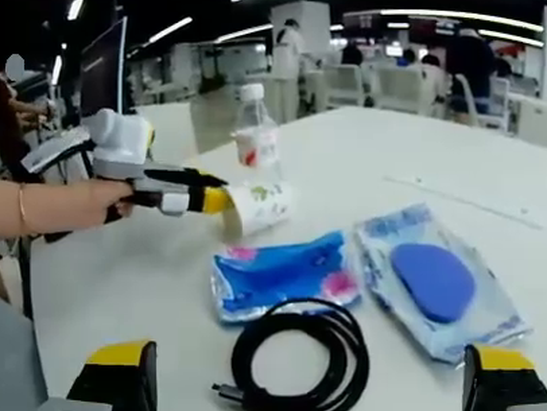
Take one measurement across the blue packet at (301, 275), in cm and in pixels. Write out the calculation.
True size ~ 14.0 cm
Endpoints: (212, 290), (351, 267)
Size in the image = sqrt((351 - 212)**2 + (290 - 267)**2) = 141 px
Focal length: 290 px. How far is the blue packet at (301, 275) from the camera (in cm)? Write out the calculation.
Depth = focal length * true size / size in the image = 290 * 14.0 / 141 = 28.8 cm
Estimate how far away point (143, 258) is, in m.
0.333
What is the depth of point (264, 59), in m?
4.981
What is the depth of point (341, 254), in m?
0.274
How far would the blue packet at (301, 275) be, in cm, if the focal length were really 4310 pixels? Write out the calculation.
Depth = focal length * true size / size in the image = 4310 * 14.0 / 141 = 427.9 cm
